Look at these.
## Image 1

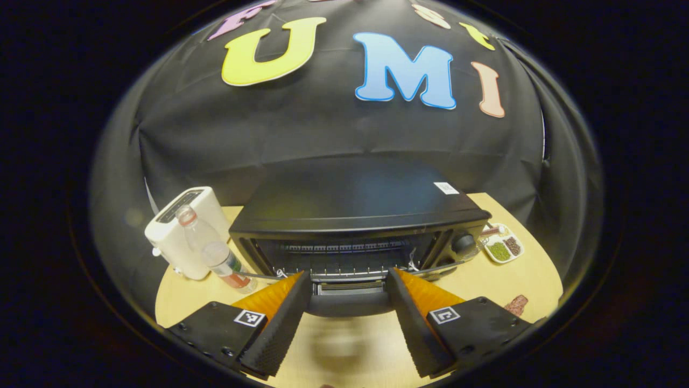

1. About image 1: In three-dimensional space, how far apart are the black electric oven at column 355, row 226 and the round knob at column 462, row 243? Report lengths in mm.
158mm
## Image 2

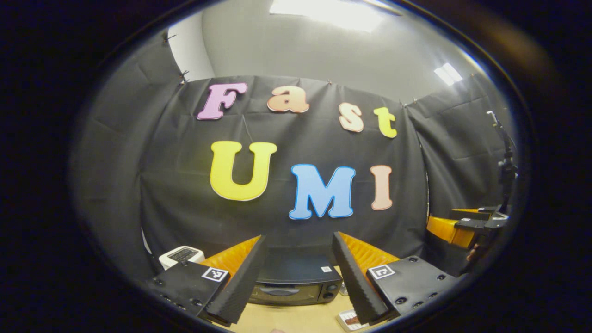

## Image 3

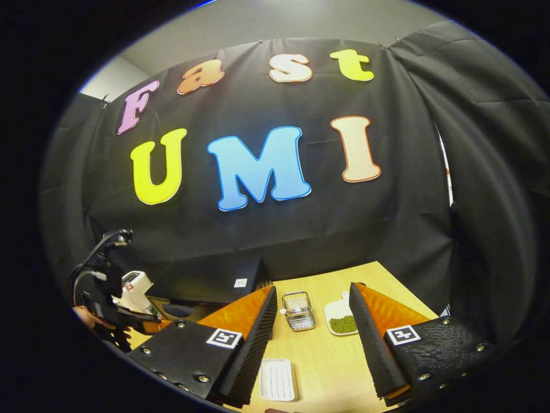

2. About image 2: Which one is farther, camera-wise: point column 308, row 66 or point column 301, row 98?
point column 308, row 66
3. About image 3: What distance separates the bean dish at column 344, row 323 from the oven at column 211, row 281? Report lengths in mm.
362mm
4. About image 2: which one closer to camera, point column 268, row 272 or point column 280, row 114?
point column 268, row 272
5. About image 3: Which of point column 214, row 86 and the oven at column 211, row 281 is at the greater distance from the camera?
point column 214, row 86
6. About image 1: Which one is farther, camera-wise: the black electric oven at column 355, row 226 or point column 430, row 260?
point column 430, row 260
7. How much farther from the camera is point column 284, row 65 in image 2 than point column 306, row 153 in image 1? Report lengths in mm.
1245mm
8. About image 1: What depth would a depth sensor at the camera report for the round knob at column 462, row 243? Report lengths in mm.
190mm
